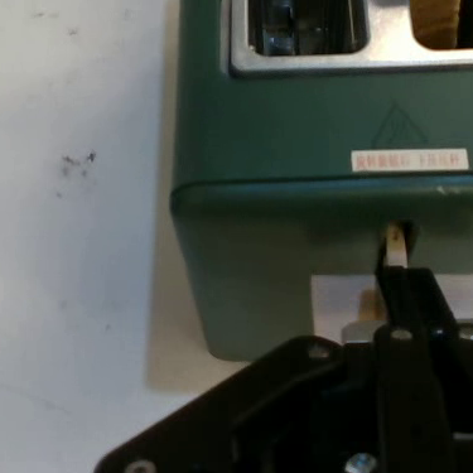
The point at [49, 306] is 0 centimetres above the table.
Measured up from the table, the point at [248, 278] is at 11 centimetres.
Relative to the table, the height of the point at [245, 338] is 4 centimetres.
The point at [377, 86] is 16 centimetres above the table.
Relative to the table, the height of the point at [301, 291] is 10 centimetres.
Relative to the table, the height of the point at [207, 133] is 16 centimetres.
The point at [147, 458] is 23 centimetres above the table.
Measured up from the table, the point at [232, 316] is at 7 centimetres.
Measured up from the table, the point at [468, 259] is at 12 centimetres.
